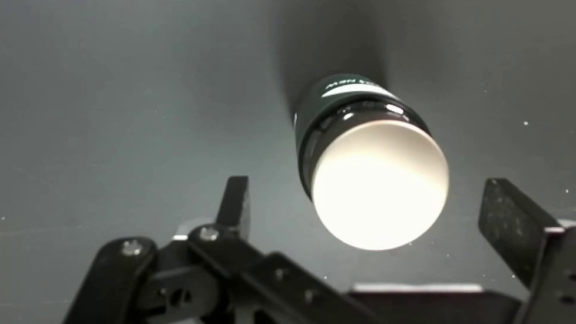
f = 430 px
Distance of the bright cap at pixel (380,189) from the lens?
The bright cap at pixel (380,189) sits about 0.173 metres away.
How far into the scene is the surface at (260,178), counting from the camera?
0.296 metres from the camera.
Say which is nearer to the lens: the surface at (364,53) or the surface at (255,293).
The surface at (255,293) is closest.
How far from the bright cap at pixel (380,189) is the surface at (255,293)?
My estimate is 0.095 metres.
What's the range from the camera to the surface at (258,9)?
Looks like 0.259 metres.
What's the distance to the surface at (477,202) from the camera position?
Around 0.305 metres.
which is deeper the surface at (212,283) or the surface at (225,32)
It would be the surface at (225,32).
